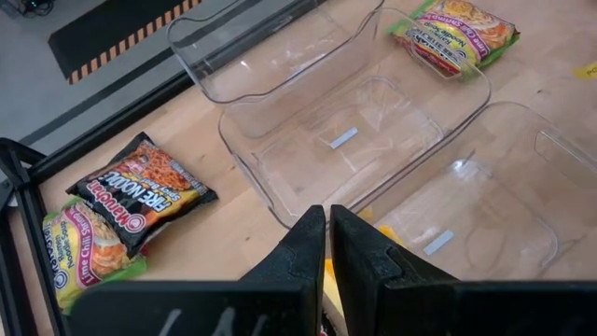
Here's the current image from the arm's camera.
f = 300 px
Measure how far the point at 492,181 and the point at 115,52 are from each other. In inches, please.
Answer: It's about 78 in.
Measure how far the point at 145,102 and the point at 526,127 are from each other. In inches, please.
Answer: It's about 21 in.
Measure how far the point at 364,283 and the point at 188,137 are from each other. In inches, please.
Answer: It's about 17 in.
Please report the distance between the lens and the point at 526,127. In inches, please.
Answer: I'd say 15 in.
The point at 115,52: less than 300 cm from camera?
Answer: Yes
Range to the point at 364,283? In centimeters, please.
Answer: Its depth is about 7 cm.
